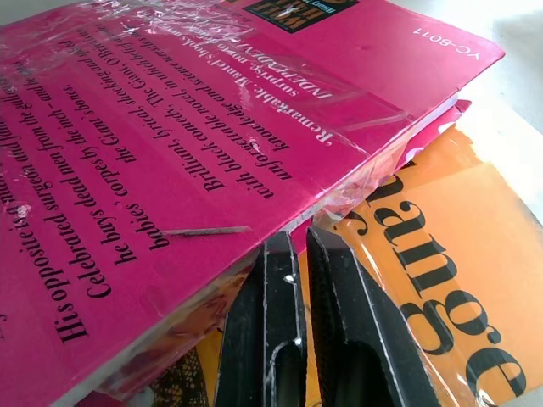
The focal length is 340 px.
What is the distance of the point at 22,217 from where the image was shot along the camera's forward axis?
9.5cm

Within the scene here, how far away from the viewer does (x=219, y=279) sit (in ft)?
0.278

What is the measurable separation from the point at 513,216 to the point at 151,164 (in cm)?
14.0

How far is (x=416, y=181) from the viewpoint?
139 mm

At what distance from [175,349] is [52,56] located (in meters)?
0.138

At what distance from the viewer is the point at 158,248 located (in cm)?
8.8

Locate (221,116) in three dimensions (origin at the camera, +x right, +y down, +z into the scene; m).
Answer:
(-0.017, -0.031, 0.120)

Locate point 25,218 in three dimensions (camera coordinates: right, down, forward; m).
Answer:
(-0.069, 0.005, 0.095)

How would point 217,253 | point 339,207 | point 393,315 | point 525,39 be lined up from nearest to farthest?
1. point 393,315
2. point 217,253
3. point 339,207
4. point 525,39

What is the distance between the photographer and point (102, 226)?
9.3 centimetres

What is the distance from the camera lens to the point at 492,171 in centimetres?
14.8

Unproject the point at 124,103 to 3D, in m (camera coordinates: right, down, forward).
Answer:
(-0.054, -0.038, 0.127)

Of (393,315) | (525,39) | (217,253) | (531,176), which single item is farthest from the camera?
(525,39)

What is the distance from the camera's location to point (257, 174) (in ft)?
0.338

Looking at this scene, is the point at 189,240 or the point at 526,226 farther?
the point at 526,226

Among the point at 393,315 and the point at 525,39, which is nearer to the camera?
the point at 393,315

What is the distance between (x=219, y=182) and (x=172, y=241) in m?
0.023

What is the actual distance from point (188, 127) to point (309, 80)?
0.051 m

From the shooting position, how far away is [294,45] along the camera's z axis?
0.487 feet

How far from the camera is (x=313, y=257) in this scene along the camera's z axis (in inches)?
3.40

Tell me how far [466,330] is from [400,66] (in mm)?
100

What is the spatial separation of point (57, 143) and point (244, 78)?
0.237ft

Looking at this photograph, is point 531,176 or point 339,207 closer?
point 339,207
